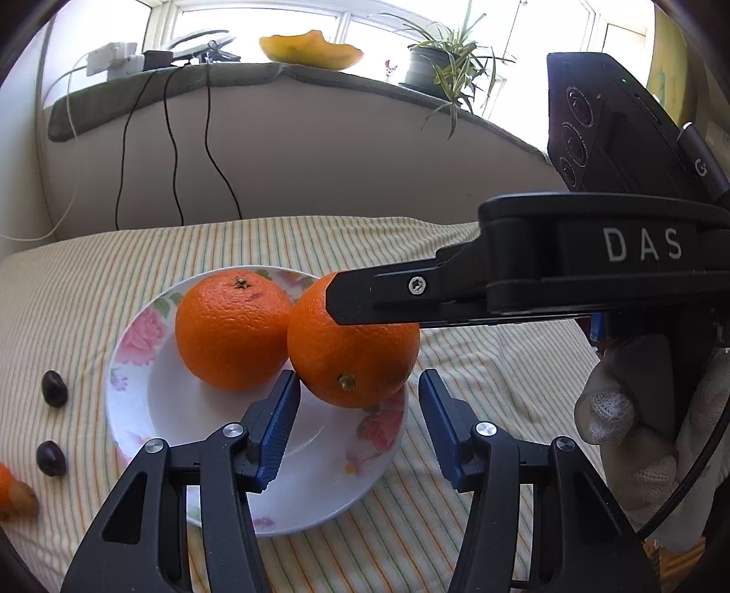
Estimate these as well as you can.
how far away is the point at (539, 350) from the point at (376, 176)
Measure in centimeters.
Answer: about 40.0 cm
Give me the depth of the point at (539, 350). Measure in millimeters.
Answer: about 254 mm
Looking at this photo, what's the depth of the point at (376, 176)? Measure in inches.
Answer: about 19.0 in
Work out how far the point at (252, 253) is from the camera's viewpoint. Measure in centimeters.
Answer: about 26.2 cm
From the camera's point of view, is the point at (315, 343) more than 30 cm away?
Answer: no
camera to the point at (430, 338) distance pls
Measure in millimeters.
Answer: about 234 mm
